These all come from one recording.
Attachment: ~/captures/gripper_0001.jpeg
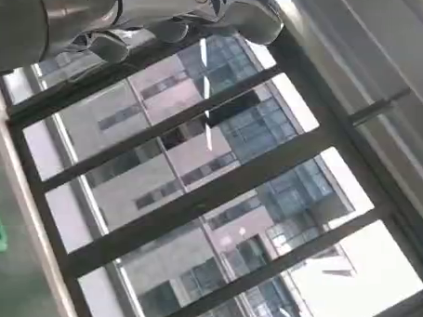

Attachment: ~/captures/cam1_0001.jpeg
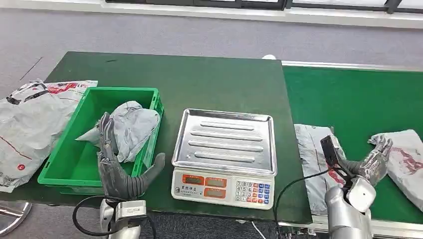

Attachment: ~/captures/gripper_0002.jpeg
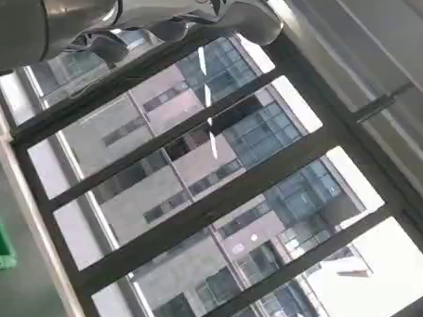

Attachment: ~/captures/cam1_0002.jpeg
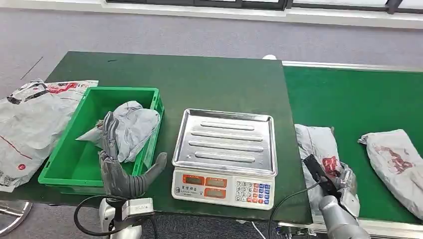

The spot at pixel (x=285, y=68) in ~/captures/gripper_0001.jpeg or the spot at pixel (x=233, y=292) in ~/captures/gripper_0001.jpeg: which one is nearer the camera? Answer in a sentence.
From the camera's viewpoint, the closer of the spot at pixel (x=285, y=68) in ~/captures/gripper_0001.jpeg and the spot at pixel (x=233, y=292) in ~/captures/gripper_0001.jpeg is the spot at pixel (x=233, y=292) in ~/captures/gripper_0001.jpeg.
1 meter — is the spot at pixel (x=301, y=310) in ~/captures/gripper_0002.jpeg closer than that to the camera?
No.
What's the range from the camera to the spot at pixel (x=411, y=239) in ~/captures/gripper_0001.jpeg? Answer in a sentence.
The z-distance from the camera to the spot at pixel (x=411, y=239) in ~/captures/gripper_0001.jpeg is 2.59 meters.
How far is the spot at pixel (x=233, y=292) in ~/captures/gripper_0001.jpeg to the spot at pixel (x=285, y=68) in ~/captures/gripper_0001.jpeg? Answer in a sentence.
The distance from the spot at pixel (x=233, y=292) in ~/captures/gripper_0001.jpeg to the spot at pixel (x=285, y=68) in ~/captures/gripper_0001.jpeg is 1.65 meters.
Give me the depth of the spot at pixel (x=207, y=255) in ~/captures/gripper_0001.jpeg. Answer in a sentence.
Looking through the camera, the spot at pixel (x=207, y=255) in ~/captures/gripper_0001.jpeg is about 2.69 meters away.
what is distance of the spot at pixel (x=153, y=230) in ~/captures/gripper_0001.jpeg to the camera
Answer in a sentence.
Judging by eye, the spot at pixel (x=153, y=230) in ~/captures/gripper_0001.jpeg is 2.70 meters from the camera.
